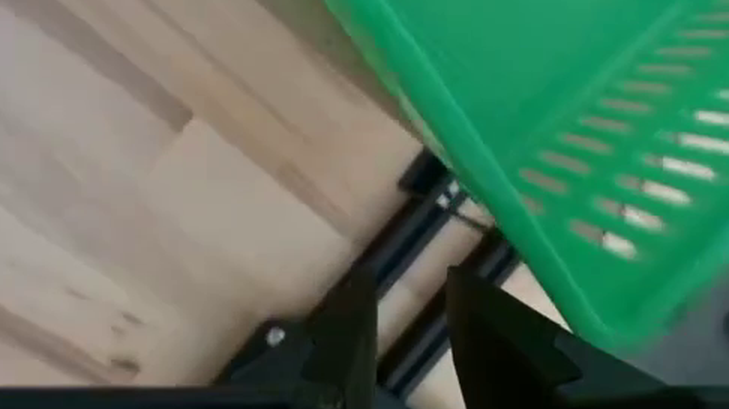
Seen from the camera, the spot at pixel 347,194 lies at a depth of 11 inches.
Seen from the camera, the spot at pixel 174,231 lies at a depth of 10 inches.
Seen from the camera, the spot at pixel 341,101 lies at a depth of 11 inches.
